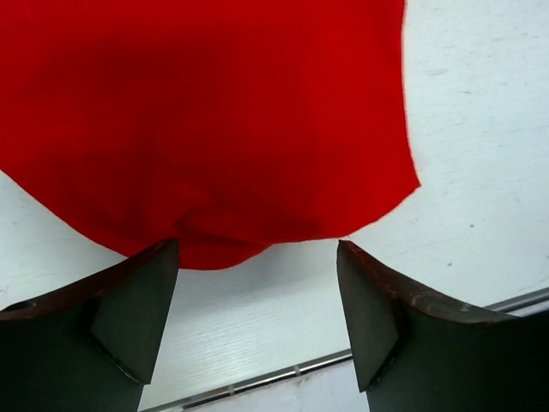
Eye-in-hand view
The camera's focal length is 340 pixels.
The gripper lines up with the hem located at column 225, row 262 by moving to the left.
the on-screen vertical direction for getting the metal strip located at column 257, row 378 to the hem located at column 225, row 262 is up
